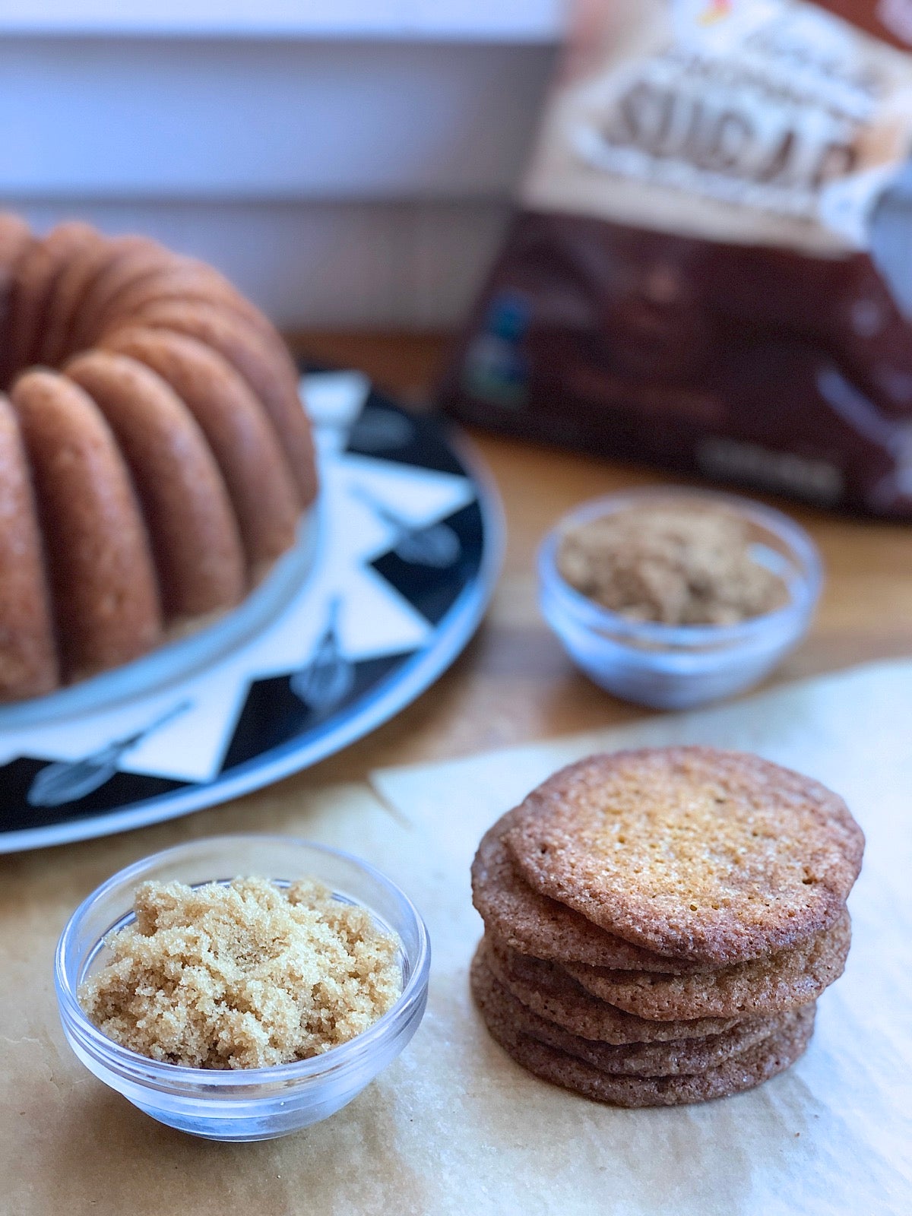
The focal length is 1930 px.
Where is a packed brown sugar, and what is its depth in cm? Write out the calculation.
Position in the image: (242, 973)
Endpoints: (82, 985), (398, 964)
Size in pixels = √((398 − 82)² + (985 − 964)²) = 317 px
Real size ≈ 7.2 cm
Depth = focal length × real size ÷ size in pixels = 1930 × 7.2 ÷ 317 = 43.8 cm
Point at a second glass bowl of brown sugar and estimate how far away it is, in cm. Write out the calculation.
Position in the image: (682, 647)
Endpoints: (553, 630), (821, 587)
Size in pixels = √((821 − 553)² + (630 − 587)²) = 271 px
Real size ≈ 8.6 cm
Depth = focal length × real size ÷ size in pixels = 1930 × 8.6 ÷ 271 = 61.2 cm
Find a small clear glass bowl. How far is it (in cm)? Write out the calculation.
Position in the image: (241, 1087)
Endpoints: (62, 1021), (427, 970)
Size in pixels = √((427 − 62)² + (1021 − 970)²) = 369 px
Real size ≈ 8.3 cm
Depth = focal length × real size ÷ size in pixels = 1930 × 8.3 ÷ 369 = 43.4 cm
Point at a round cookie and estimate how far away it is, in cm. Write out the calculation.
Position in the image: (690, 851)
Endpoints: (512, 830), (857, 871)
Size in pixels = √((857 − 512)² + (871 − 830)²) = 347 px
Real size ≈ 8.6 cm
Depth = focal length × real size ÷ size in pixels = 1930 × 8.6 ÷ 347 = 47.8 cm
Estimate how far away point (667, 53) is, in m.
0.733
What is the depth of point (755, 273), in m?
0.718
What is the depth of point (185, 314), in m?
0.625
